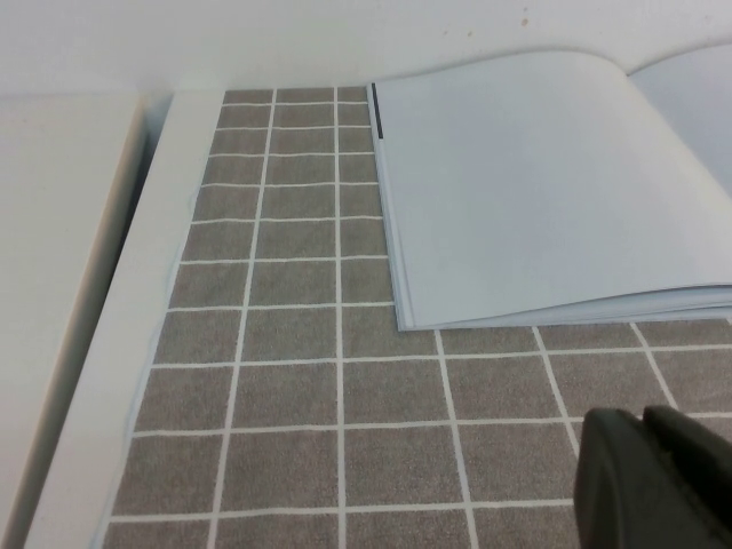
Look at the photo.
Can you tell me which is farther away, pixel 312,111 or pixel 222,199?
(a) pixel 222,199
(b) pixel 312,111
(b) pixel 312,111
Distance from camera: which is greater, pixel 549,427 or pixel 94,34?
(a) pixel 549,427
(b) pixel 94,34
(b) pixel 94,34
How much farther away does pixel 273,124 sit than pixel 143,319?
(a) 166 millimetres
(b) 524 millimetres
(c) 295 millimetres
(a) 166 millimetres
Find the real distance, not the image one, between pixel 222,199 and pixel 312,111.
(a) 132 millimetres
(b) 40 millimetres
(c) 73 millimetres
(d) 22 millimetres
(a) 132 millimetres
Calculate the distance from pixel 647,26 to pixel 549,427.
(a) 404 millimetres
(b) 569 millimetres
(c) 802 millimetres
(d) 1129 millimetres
(a) 404 millimetres
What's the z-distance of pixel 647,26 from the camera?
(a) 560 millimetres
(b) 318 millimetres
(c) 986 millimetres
(a) 560 millimetres
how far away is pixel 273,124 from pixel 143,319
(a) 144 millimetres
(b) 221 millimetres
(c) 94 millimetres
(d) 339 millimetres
(b) 221 millimetres
